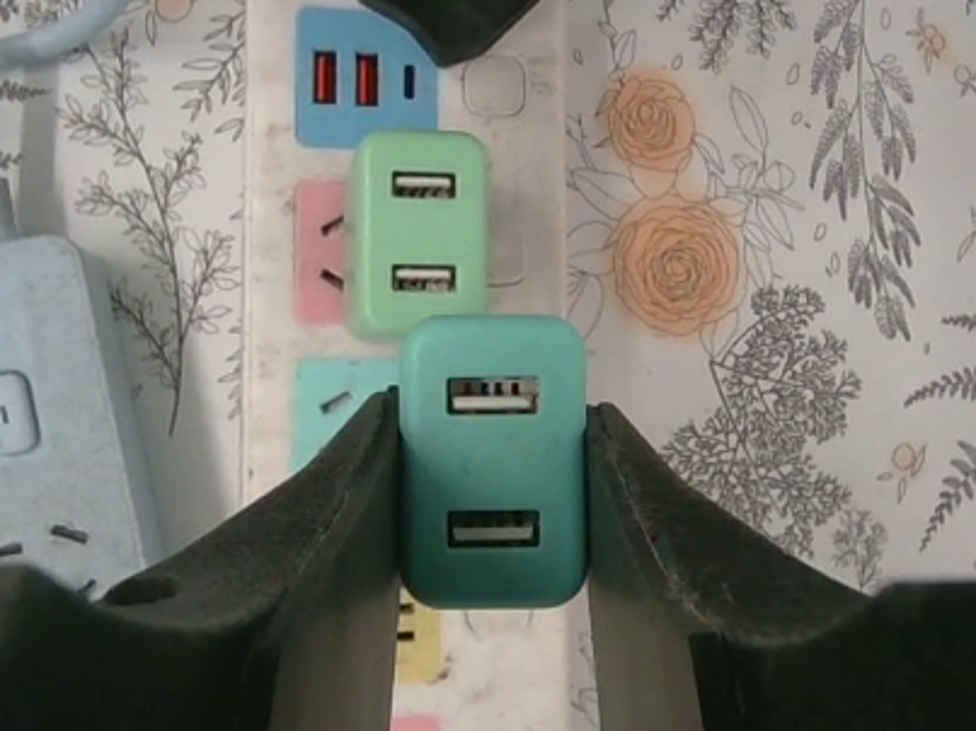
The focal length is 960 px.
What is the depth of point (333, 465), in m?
0.111
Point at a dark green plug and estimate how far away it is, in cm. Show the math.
Location: (492, 524)
Endpoints: (494, 318), (494, 608)
Apparent span = 608 - 318 = 290 px
Real span ≈ 4.0 cm
Depth = focal length × real span / apparent span = 960 × 4.0 / 290 = 13.2 cm
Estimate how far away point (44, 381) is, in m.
0.212
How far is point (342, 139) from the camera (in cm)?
22.7
